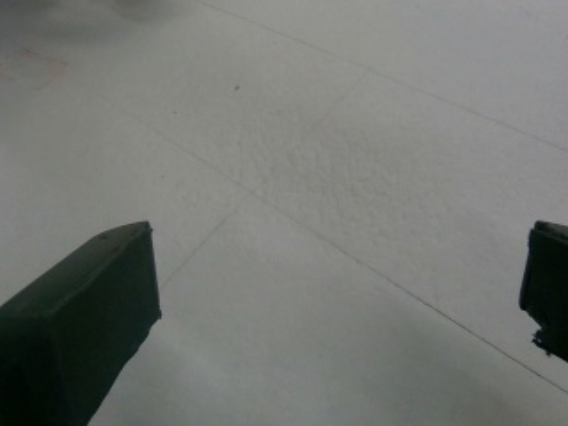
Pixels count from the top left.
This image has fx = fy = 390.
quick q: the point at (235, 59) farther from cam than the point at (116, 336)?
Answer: yes
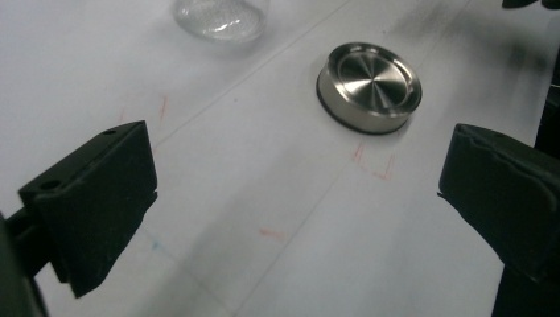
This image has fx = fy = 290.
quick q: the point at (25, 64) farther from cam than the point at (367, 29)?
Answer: no
